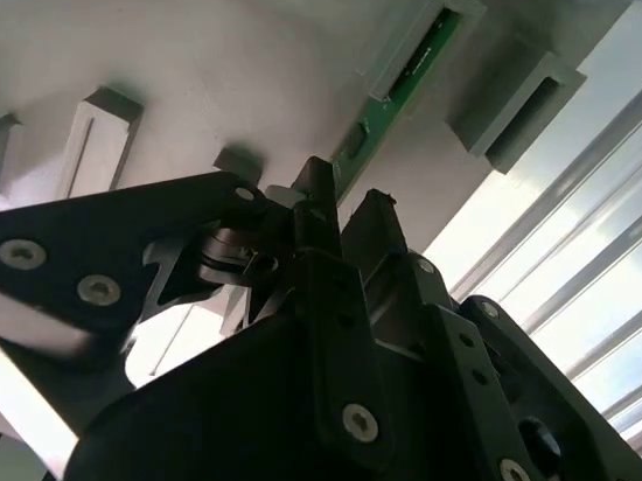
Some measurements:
Out of the spot at (53, 398) and the spot at (557, 175), which is closer in?
Answer:
the spot at (53, 398)
The spot at (588, 225) from the spot at (53, 398), distance? A rough figure will do.
Answer:
about 0.19 m
Is the spot at (178, 398) further away from the camera than the spot at (98, 154)? True or false?
Answer:
false
Could you estimate how far the spot at (588, 225) is from the camera? A rough figure will do.
Answer:
about 0.19 m
Of the two, the spot at (479, 113) and the spot at (442, 33), which one is farther back?
Answer:
the spot at (479, 113)
